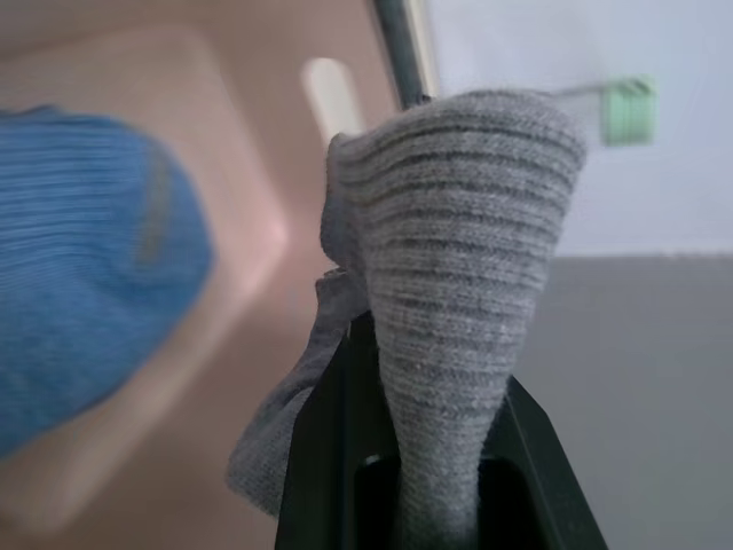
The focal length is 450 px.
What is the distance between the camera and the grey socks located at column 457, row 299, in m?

In camera coordinates, the grey socks located at column 457, row 299 has a depth of 0.052 metres.

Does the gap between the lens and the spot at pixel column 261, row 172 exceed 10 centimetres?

yes

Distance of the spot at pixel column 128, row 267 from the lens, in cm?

The spot at pixel column 128, row 267 sits 16.4 centimetres from the camera.

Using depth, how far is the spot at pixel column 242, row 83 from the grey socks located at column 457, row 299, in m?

The distance from the spot at pixel column 242, row 83 to the grey socks located at column 457, row 299 is 0.239 metres.

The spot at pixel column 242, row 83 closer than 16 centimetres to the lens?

no

